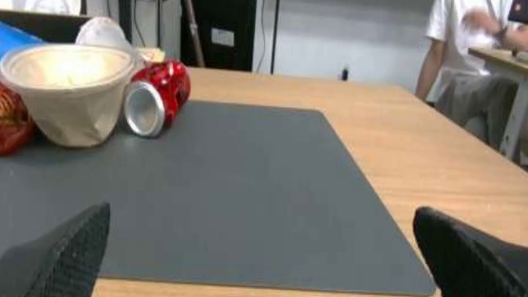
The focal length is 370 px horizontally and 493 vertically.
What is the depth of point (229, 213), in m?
0.33
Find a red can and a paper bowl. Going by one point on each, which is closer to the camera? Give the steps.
Red can: pixel (157, 91), depth: about 45.4 cm
Paper bowl: pixel (68, 93), depth: about 35.7 cm
Compare the depths: 35.7 < 45.4
Answer: paper bowl
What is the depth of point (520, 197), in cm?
39.7
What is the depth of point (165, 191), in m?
0.36
